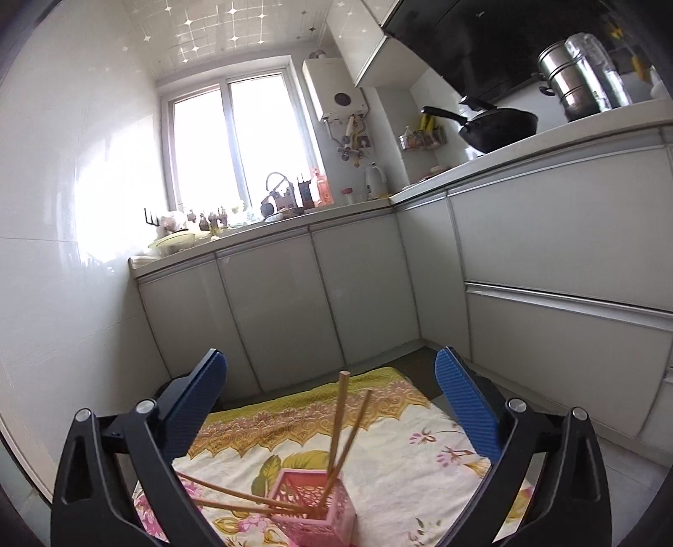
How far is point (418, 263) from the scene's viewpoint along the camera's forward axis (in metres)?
1.080

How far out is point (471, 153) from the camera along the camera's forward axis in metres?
1.147

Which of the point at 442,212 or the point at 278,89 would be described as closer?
the point at 442,212

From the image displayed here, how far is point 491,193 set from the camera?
58.1 centimetres

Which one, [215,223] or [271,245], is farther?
[215,223]

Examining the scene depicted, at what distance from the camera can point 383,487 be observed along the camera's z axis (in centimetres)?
27.2

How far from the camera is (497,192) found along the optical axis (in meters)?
0.559

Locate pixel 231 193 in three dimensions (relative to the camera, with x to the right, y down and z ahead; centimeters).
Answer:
(-68.3, -58.0, 160.4)

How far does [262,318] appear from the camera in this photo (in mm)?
1038

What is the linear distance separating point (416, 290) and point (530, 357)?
25.56 inches

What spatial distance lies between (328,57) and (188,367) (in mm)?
2179

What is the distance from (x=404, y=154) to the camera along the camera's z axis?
137.2cm

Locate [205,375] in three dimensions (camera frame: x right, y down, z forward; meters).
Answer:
(-0.049, 0.037, 0.086)

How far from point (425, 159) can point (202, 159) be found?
1512mm

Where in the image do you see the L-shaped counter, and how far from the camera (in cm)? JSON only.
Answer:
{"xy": [296, 223], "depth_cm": 104.1}

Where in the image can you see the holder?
(313, 511)

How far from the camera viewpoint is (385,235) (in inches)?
44.77

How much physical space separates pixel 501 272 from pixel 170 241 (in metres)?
1.365

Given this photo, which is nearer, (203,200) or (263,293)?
(263,293)
